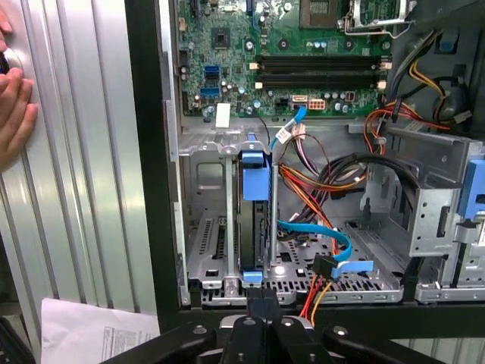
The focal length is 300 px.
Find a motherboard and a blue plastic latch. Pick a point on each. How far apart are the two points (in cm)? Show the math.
Motherboard: pixel (267, 57), depth ≈ 33.7 cm
Blue plastic latch: pixel (472, 201), depth ≈ 23.2 cm
Offset in the image plane ≈ 21.9 cm
Depth offset = 33.7 - 23.2 = 10.5 cm
Distance = sqrt(offset in the image plane^2 + depth offset^2) = sqrt(21.9^2 + 10.5^2) = 24.3 cm
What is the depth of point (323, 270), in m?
0.211
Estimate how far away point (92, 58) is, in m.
0.360
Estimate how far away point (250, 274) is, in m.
0.259
